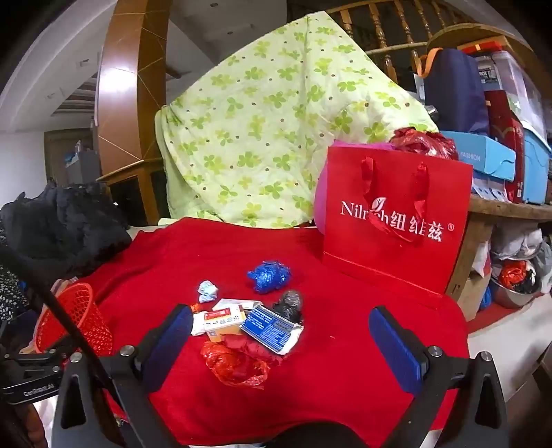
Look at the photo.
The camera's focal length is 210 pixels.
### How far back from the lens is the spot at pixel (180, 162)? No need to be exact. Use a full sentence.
The camera sees the spot at pixel (180, 162) at a depth of 103 cm.

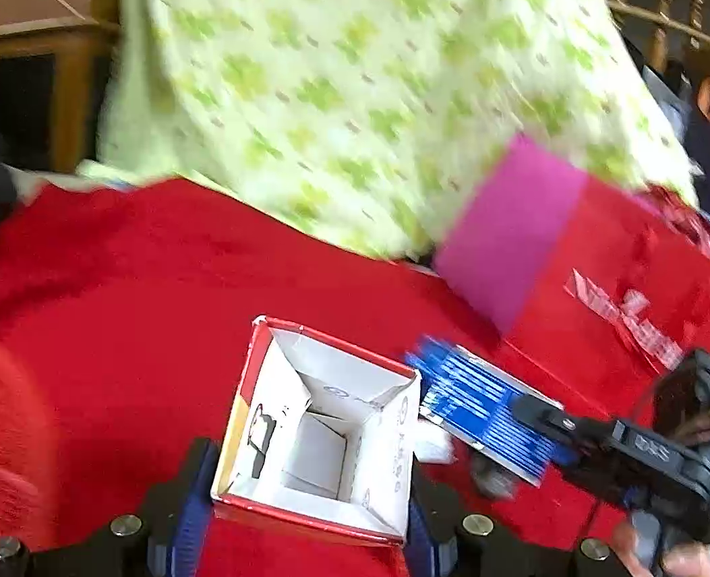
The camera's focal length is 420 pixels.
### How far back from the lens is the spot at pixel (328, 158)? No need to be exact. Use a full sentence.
The camera sees the spot at pixel (328, 158) at a depth of 103 cm.

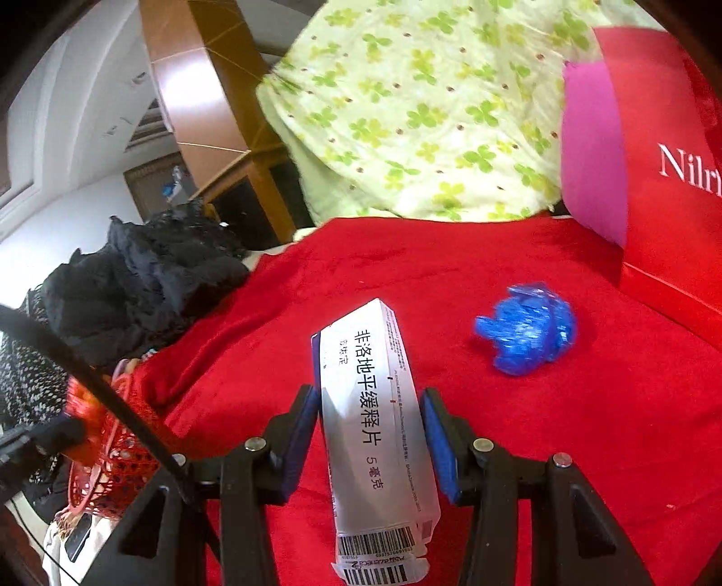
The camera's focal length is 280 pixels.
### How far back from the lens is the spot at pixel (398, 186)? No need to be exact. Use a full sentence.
The camera sees the spot at pixel (398, 186) at a depth of 75 cm.

